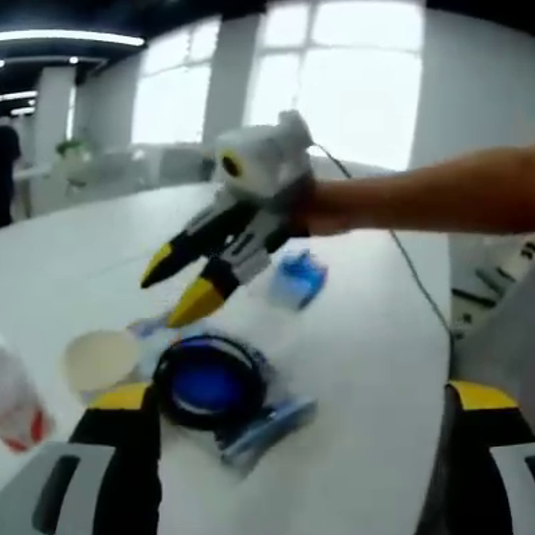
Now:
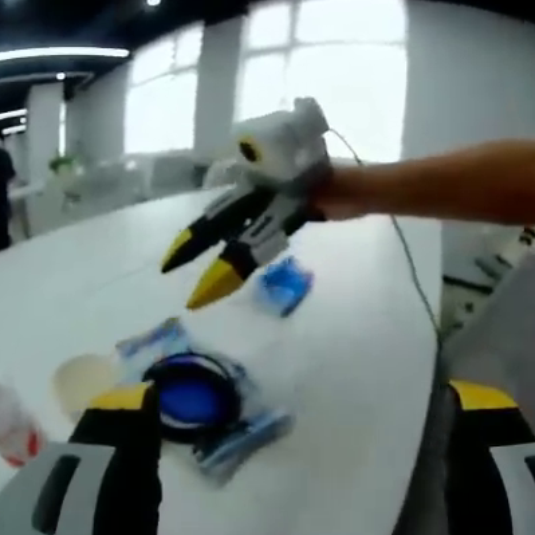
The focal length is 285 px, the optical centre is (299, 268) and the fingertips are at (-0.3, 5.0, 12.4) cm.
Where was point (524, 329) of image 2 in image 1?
out of view
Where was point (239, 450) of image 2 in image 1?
[261, 439]
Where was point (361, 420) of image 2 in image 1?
[381, 412]
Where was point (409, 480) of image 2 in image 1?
[429, 478]
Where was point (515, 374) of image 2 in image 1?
[518, 374]
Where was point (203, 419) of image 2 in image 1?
[223, 404]
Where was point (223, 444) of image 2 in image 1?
[246, 431]
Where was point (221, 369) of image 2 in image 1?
[243, 352]
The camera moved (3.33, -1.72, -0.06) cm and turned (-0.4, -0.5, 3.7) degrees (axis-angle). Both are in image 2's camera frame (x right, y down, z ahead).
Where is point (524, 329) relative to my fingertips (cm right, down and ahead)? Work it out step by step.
Match in image 1: out of view, so can't triangulate
Estimated depth ≈ 22.6 cm
Right of the camera ≈ 23.8 cm
Down from the camera ≈ 6.5 cm
Offset = (right, down, depth) - fingertips = (23.8, 6.5, 22.6) - (-0.3, 5.0, 12.4) = (24.1, 1.5, 10.2) cm
Is that point where the fingertips would close? no
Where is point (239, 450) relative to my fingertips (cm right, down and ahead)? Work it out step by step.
Match in image 1: (261, 439)
Lens distortion: too large to triangulate
Estimated depth ≈ 21.5 cm
Right of the camera ≈ -5.5 cm
Down from the camera ≈ 16.6 cm
Offset = (right, down, depth) - fingertips = (-5.5, 16.6, 21.5) - (-0.3, 5.0, 12.4) = (-5.2, 11.6, 9.1) cm
Is that point where the fingertips would close? no
